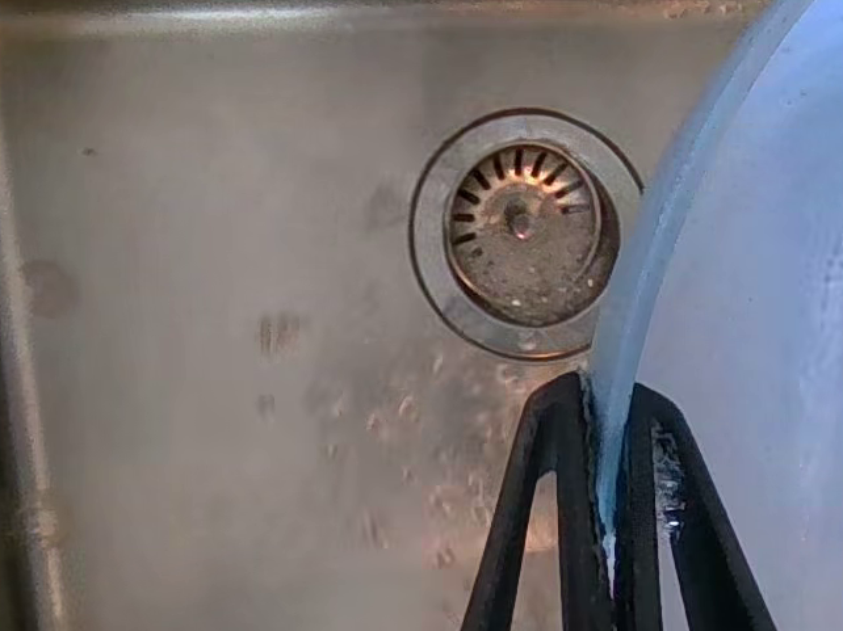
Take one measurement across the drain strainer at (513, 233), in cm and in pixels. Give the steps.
True size ≈ 10.9 cm
Edges: (476, 342), (555, 115)
Size in pixels = √((555 − 476)² + (342 − 115)²) = 240 px
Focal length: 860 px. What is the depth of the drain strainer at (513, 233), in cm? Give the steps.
Distance = focal length × true size / size in pixels = 860 × 10.9 / 240 = 39.1 cm
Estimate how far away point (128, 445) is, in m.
0.37
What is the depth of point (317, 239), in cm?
38.2
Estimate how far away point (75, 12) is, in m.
0.35
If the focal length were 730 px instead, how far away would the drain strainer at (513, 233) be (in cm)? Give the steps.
Distance = focal length × true size / size in pixels = 730 × 10.9 / 240 = 33.2 cm
